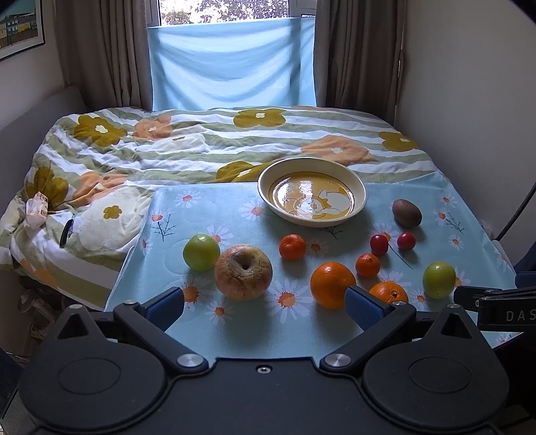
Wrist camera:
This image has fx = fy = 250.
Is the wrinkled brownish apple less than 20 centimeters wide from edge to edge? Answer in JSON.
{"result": true}
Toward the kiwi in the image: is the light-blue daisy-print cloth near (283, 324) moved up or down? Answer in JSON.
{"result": "up"}
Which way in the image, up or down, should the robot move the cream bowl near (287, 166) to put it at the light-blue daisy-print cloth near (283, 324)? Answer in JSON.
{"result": "down"}
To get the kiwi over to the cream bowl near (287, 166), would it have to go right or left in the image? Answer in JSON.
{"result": "left"}
